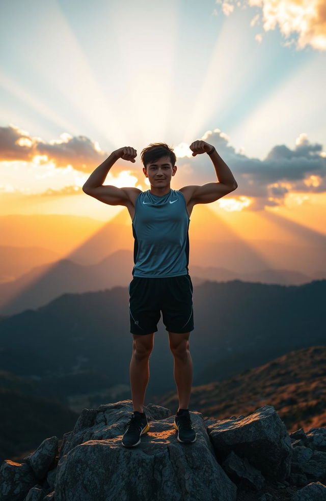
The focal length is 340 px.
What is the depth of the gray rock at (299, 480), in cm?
544.5
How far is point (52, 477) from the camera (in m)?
5.97
